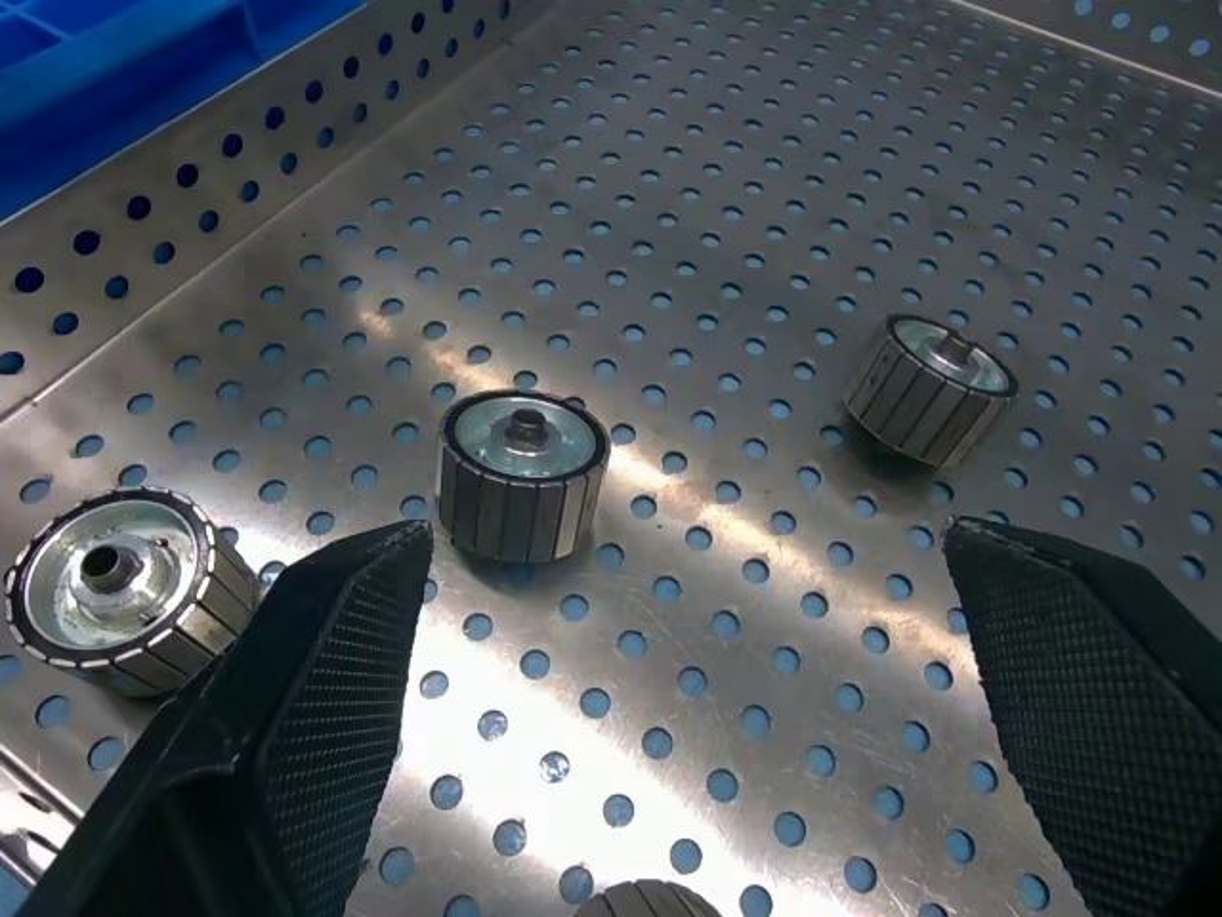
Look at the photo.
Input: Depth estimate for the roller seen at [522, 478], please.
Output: Relative to the camera, the roller seen at [522, 478] sits at a depth of 16.1 centimetres.
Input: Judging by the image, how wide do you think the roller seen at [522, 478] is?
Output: The roller seen at [522, 478] is roughly 3.6 centimetres across.
